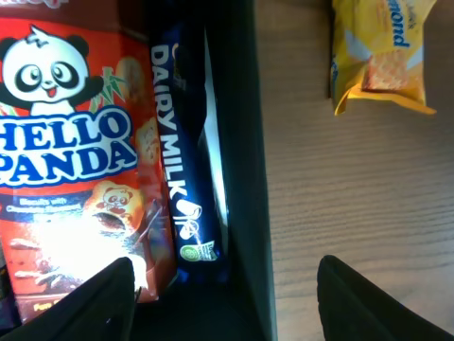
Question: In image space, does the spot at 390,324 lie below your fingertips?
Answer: yes

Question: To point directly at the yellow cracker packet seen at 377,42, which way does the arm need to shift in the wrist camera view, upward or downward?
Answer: up

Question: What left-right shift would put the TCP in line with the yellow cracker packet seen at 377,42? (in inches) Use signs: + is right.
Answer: 3.2

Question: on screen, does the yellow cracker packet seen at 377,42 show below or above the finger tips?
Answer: above

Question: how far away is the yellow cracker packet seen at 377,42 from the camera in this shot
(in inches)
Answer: 6.3

